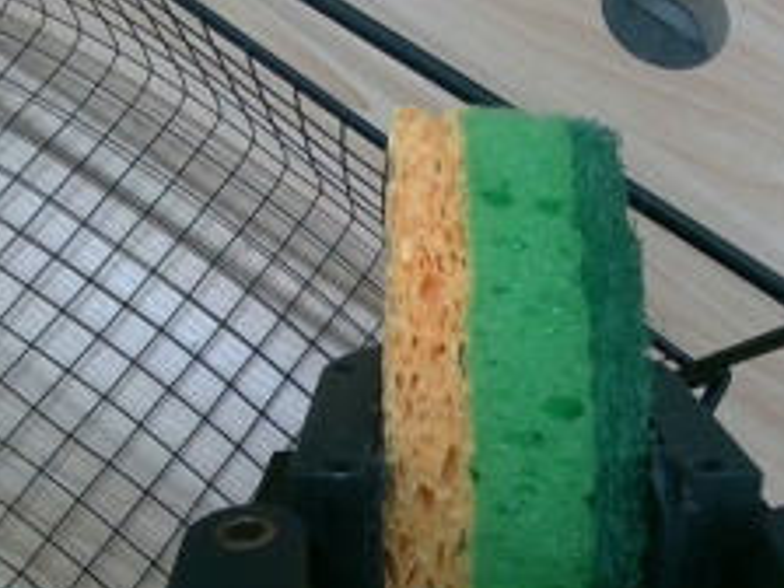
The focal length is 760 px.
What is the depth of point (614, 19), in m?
0.284
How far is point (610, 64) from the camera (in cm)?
27.2
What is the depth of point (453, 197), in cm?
8.2
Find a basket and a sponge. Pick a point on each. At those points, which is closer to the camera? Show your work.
Basket: at (1, 365), depth ≈ 21.7 cm
Sponge: at (516, 334), depth ≈ 7.7 cm
Depths: 7.7 < 21.7
Answer: sponge
